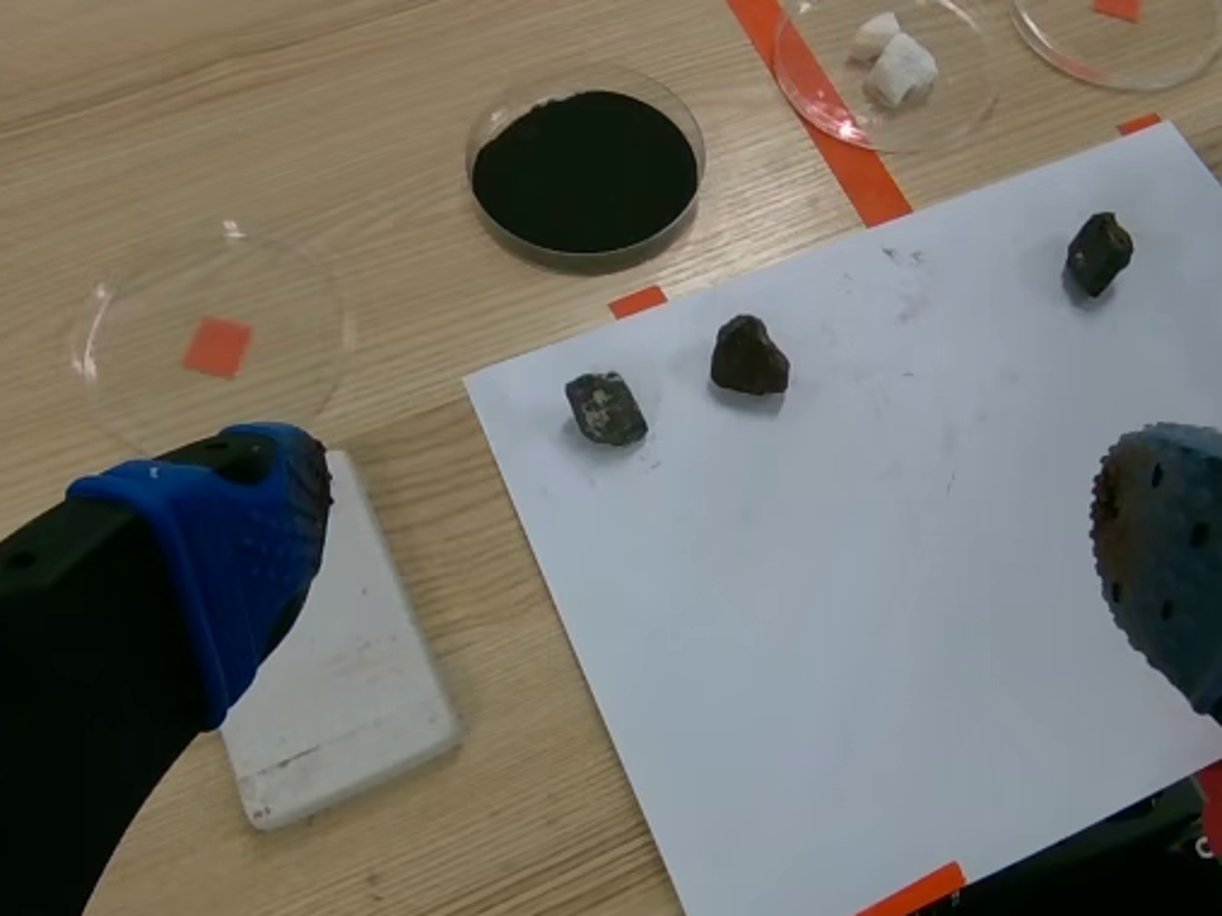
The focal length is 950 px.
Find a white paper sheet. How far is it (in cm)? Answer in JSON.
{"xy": [914, 582], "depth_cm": 30.4}
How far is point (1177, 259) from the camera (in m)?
0.35
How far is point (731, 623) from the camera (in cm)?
29.8
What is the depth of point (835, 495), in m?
0.32
